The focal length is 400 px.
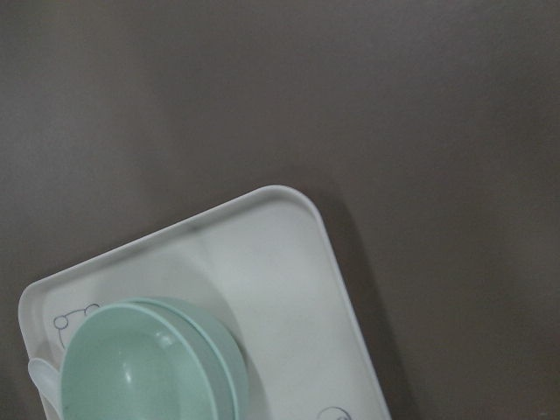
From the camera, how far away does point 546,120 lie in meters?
0.221

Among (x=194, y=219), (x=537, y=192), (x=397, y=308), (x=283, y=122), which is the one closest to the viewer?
(x=537, y=192)

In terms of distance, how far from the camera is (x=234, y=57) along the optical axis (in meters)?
0.288

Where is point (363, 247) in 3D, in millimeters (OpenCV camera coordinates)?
(53, 25, 261)

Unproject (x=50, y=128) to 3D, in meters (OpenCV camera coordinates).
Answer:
(-0.204, -0.071, 0.357)

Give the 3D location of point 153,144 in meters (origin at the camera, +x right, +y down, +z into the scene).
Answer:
(-0.100, -0.050, 0.317)

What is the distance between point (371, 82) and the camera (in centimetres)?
25.4

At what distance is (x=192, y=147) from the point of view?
305 millimetres

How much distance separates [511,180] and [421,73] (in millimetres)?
82

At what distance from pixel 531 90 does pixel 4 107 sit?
42.7cm

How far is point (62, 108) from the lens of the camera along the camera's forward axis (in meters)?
0.351

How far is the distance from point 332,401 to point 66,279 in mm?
249

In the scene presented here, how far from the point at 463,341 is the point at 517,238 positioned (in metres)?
0.069

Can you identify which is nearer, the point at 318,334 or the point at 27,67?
the point at 318,334

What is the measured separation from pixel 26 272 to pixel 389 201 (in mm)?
336

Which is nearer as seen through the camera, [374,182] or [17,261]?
[374,182]

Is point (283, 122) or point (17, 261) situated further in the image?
point (17, 261)

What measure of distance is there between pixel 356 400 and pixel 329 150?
16.5 centimetres

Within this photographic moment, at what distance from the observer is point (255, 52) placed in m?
0.282

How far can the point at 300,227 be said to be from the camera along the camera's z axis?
27.4cm

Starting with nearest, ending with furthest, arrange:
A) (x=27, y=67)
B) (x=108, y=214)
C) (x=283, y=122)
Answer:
(x=283, y=122) < (x=108, y=214) < (x=27, y=67)

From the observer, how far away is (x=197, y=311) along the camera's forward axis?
279 millimetres

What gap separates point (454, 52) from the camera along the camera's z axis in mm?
236
